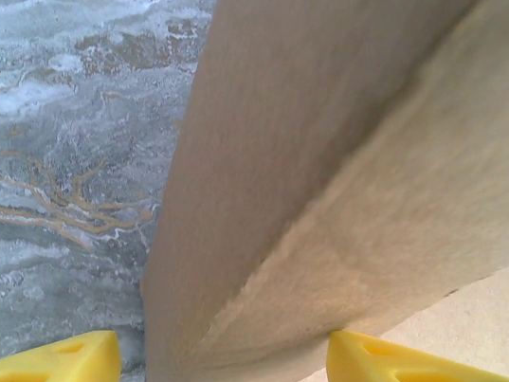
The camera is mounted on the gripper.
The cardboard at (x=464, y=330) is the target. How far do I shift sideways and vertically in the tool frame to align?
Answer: It's 0.169 m right and 0.112 m down in the gripper's frame.
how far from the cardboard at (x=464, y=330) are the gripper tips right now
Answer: About 0.240 m from the cardboard at (x=464, y=330).
